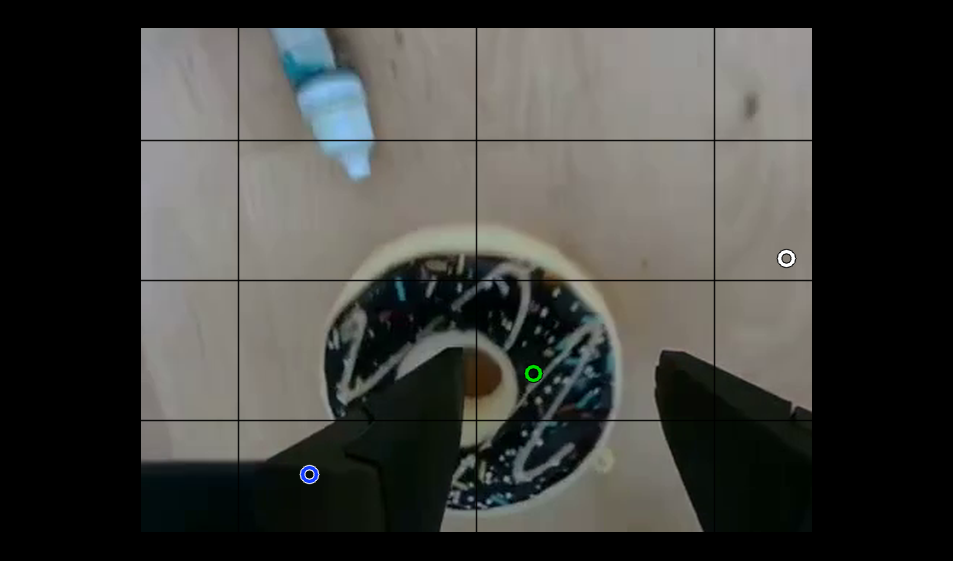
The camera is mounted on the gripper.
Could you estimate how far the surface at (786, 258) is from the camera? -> Close to 5.2 inches.
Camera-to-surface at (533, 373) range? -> Approximately 4.7 inches.
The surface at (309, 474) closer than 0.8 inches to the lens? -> No.
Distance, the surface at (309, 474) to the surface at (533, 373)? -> Best guess: 3.2 inches.
